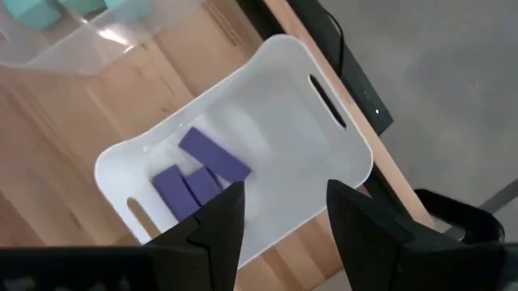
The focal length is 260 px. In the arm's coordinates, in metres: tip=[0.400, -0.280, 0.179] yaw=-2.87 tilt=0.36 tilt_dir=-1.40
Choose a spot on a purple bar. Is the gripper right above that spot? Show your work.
Purple bar: pixel (200, 181)
Spot straight below the gripper: (267, 163)
Gap right in the image: about -0.069 m
Gap up in the image: about -0.018 m
Image right, in the arm's axes = (cos(yaw), sin(yaw)) = (cos(-2.87), sin(-2.87)) = (-0.963, -0.268)
Image up, in the arm's axes = (-sin(yaw), cos(yaw)) = (0.268, -0.963)
Move = gap right * image right + gap up * image up = -0.069 * (-0.963, -0.268) + (-0.018) * (0.268, -0.963) = (0.062, 0.036) m
Target = tip + move = (0.400, -0.280) + (0.062, 0.036) = (0.462, -0.244) m
Distance to move = sqrt(0.062^2 + 0.036^2) = 0.072 m
Lined up (within 0.02 m)? 0.072 >= 0.02, so no
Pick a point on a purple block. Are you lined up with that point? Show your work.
Purple block: pixel (225, 166)
Spot straight below the gripper: (267, 163)
Gap right in the image: about -0.043 m
Gap up in the image: about -0.002 m
Image right, in the arm's axes = (cos(yaw), sin(yaw)) = (cos(-2.87), sin(-2.87)) = (-0.963, -0.268)
Image up, in the arm's axes = (-sin(yaw), cos(yaw)) = (0.268, -0.963)
Move = gap right * image right + gap up * image up = -0.043 * (-0.963, -0.268) + (-0.002) * (0.268, -0.963) = (0.041, 0.013) m
Target = tip + move = (0.400, -0.280) + (0.041, 0.013) = (0.441, -0.267) m
Distance to move = sqrt(0.041^2 + 0.013^2) = 0.043 m
Lined up (within 0.02 m)? 0.043 >= 0.02, so no
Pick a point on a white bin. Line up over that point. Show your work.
White bin: pixel (261, 113)
Spot straight below the gripper: (267, 163)
Gap right in the image: about -0.006 m
Gap up in the image: about 0.053 m
Image right, in the arm's axes = (cos(yaw), sin(yaw)) = (cos(-2.87), sin(-2.87)) = (-0.963, -0.268)
Image up, in the arm's axes = (-sin(yaw), cos(yaw)) = (0.268, -0.963)
Move = gap right * image right + gap up * image up = -0.006 * (-0.963, -0.268) + 0.053 * (0.268, -0.963) = (0.020, -0.049) m
Target = tip + move = (0.400, -0.280) + (0.020, -0.049) = (0.420, -0.329) m
Distance to move = sqrt(0.020^2 + (-0.049)^2) = 0.053 m
Lined up before moving (within 0.02 m)? 0.053 >= 0.02, so no
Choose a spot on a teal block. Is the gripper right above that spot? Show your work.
Teal block: pixel (35, 12)
Spot straight below the gripper: (267, 163)
Gap right in the image: about -0.213 m
Gap up in the image: about 0.138 m
Image right, in the arm's axes = (cos(yaw), sin(yaw)) = (cos(-2.87), sin(-2.87)) = (-0.963, -0.268)
Image up, in the arm's axes = (-sin(yaw), cos(yaw)) = (0.268, -0.963)
Move = gap right * image right + gap up * image up = -0.213 * (-0.963, -0.268) + 0.138 * (0.268, -0.963) = (0.242, -0.076) m
Target = tip + move = (0.400, -0.280) + (0.242, -0.076) = (0.642, -0.356) m
Distance to move = sqrt(0.242^2 + (-0.076)^2) = 0.254 m
Lined up (within 0.02 m)? 0.254 >= 0.02, so no
